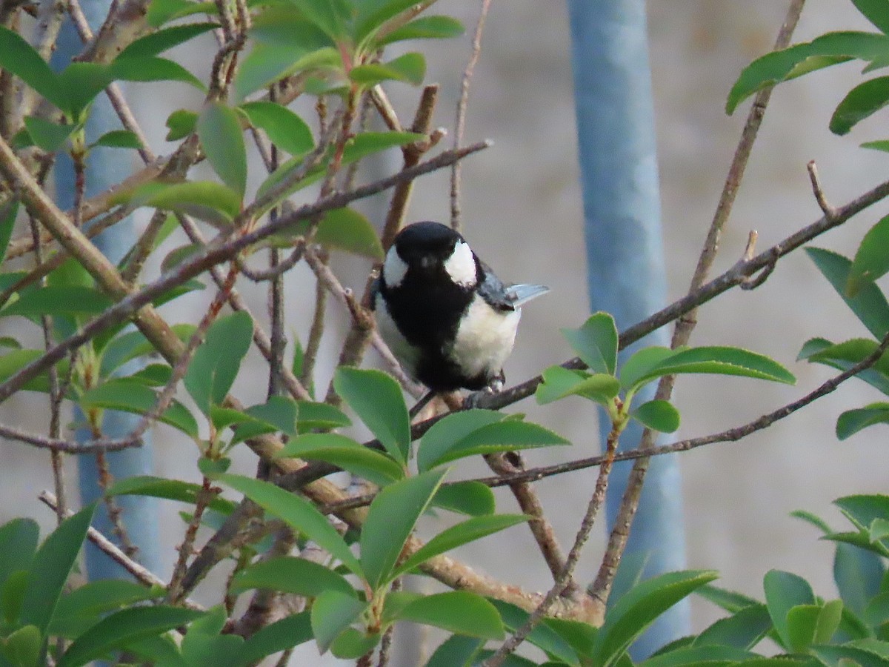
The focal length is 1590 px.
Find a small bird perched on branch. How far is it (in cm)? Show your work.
Position in the image: (447, 310)
Edges: (399, 232), (495, 390)
Apparent size = sqrt((495 - 399)^2 + (390 - 232)^2) = 185 px
Physical size ≈ 6.6 cm
Depth = focal length * physical size / apparent size = 1590 * 6.6 / 185 = 56.7 cm
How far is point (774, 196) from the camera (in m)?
0.761
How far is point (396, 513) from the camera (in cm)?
33.7
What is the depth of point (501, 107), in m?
0.760
